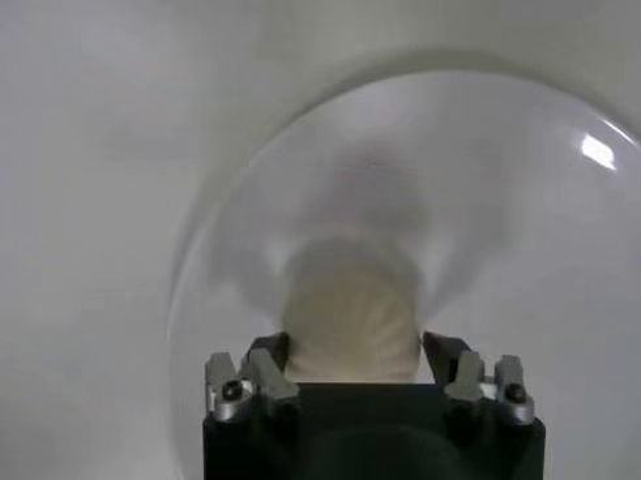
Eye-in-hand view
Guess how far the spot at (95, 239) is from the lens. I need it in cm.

24.1 cm.

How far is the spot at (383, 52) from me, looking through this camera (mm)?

245 mm.

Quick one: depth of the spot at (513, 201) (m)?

0.241 m.

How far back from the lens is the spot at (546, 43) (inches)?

9.8 in.

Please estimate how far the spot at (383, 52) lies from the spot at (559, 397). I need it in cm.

22.8 cm.

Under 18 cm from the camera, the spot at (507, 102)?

Nope.

